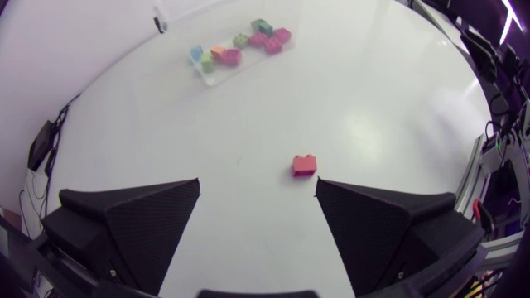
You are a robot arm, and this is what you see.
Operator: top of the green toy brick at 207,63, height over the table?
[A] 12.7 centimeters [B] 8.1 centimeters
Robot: B
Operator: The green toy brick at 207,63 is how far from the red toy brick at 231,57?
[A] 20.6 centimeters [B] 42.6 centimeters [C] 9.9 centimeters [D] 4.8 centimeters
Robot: D
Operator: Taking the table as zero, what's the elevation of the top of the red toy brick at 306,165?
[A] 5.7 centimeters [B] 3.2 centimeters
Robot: B
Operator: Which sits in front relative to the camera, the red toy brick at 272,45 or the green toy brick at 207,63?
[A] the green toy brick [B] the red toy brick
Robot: A
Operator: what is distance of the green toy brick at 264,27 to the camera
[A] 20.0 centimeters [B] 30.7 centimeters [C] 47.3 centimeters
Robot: B
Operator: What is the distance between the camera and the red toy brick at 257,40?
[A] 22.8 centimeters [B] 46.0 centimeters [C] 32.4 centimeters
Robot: C
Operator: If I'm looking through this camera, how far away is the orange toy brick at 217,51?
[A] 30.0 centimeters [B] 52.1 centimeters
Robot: A
